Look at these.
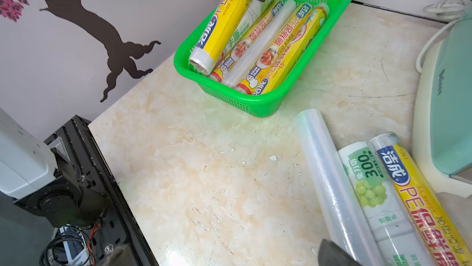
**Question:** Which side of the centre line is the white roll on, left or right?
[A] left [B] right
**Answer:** B

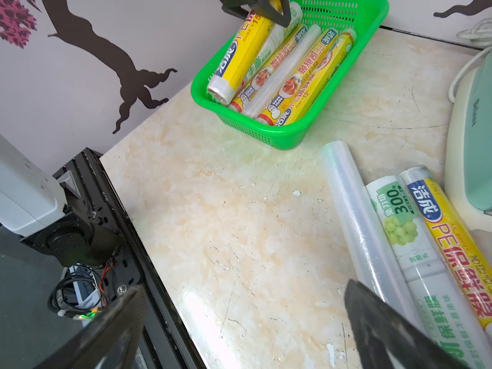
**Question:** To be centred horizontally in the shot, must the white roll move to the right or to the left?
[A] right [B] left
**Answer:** B

